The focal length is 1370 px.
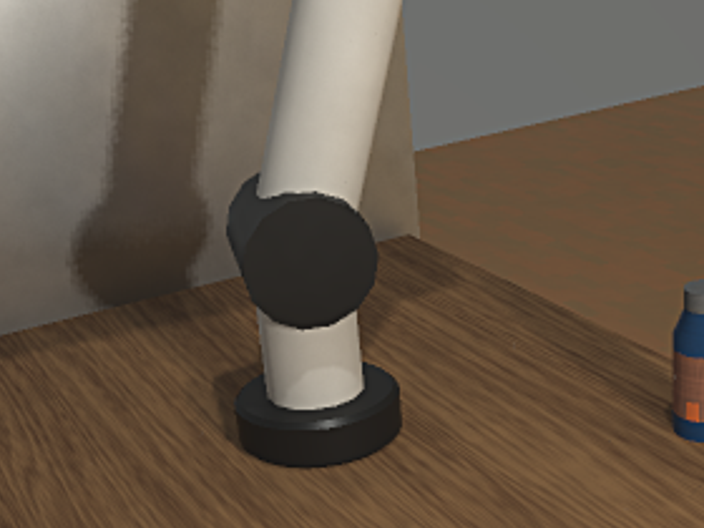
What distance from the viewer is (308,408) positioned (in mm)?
947

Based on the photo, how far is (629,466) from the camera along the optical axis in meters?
0.901

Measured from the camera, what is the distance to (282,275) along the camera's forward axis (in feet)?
2.944

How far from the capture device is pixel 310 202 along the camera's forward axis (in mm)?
886

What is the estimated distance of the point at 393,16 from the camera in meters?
0.890

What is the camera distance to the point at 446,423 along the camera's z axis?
0.986 m

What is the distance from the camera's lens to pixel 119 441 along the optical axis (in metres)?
1.009

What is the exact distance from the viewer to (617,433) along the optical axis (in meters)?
0.947

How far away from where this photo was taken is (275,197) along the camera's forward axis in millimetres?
906
